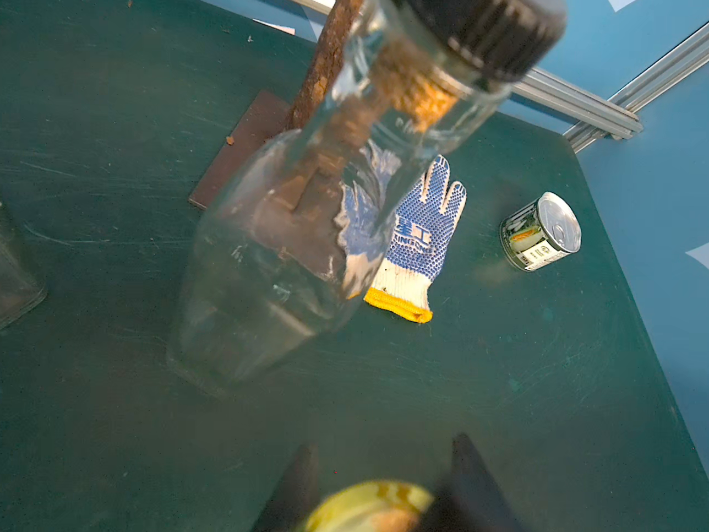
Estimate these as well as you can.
### For a 0.041 m opening, is the small tin can at pixel (541,229) narrow enough?
Nope.

### Give me the depth of the yellow cuff. Use metres. No need to be exact. Tell me briefly.
Looks like 0.33 m.

### What distance separates the small tin can at pixel (541,229) from the camera (metres)? No need to be exact. Tell me briefly.
Roughly 0.42 m from the viewpoint.

